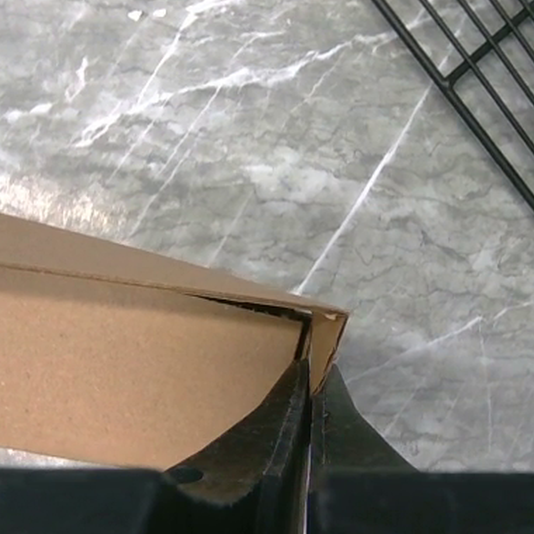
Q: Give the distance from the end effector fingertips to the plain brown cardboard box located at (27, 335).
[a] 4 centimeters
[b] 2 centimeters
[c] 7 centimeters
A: [c] 7 centimeters
